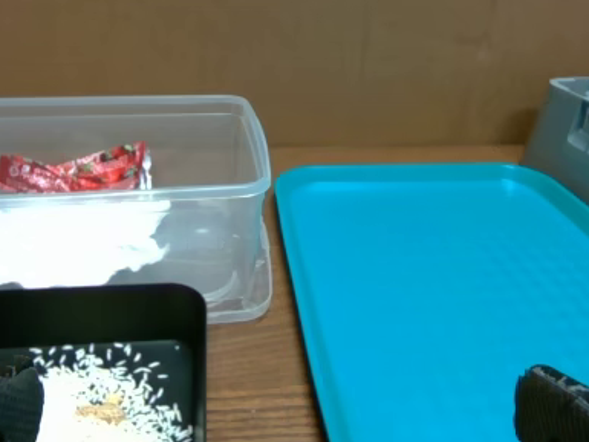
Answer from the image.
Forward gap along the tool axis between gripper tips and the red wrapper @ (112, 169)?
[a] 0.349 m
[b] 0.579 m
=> a
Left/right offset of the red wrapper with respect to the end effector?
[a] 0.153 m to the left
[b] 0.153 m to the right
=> a
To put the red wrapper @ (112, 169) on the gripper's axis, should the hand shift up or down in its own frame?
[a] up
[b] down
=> b
